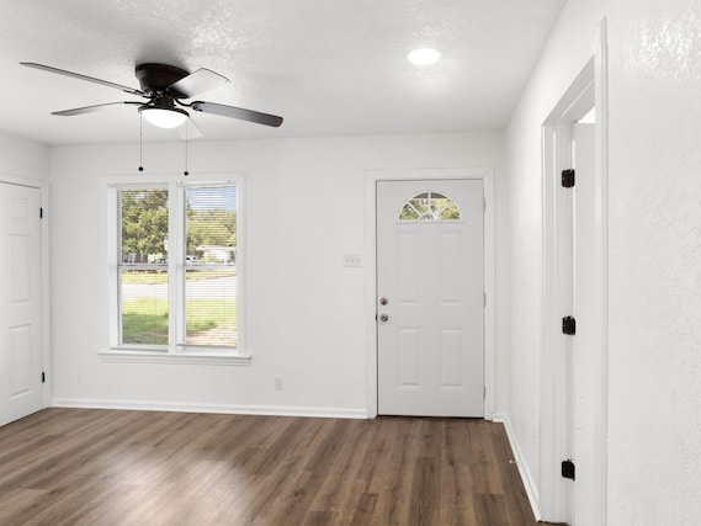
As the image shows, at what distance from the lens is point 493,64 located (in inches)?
122

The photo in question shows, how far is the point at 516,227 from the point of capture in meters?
4.07

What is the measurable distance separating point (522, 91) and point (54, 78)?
279 cm

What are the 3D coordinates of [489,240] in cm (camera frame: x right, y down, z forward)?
(116, -18, 482)

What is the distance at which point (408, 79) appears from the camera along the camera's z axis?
11.0 feet

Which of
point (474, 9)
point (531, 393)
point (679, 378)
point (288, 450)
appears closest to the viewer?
point (679, 378)

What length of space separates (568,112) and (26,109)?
3.49 meters

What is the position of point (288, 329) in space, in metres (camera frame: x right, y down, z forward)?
(-0.54, 0.58, 5.03)

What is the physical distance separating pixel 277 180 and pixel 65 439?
8.77ft

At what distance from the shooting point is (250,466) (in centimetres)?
378

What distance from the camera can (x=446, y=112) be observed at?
4.17m

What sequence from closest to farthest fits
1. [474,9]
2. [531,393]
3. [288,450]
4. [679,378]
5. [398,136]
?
[679,378] → [474,9] → [531,393] → [288,450] → [398,136]

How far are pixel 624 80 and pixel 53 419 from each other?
500 centimetres

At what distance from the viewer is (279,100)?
378 cm

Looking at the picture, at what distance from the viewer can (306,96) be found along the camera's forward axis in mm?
3704

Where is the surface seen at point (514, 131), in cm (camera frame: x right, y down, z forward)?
(116, -94, 413)

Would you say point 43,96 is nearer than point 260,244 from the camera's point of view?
Yes

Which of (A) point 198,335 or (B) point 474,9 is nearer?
(B) point 474,9

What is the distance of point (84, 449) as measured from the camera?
4113 mm

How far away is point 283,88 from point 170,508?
8.23 ft

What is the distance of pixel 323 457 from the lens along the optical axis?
156 inches

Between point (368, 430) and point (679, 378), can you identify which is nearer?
point (679, 378)

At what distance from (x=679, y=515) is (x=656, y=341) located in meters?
0.37
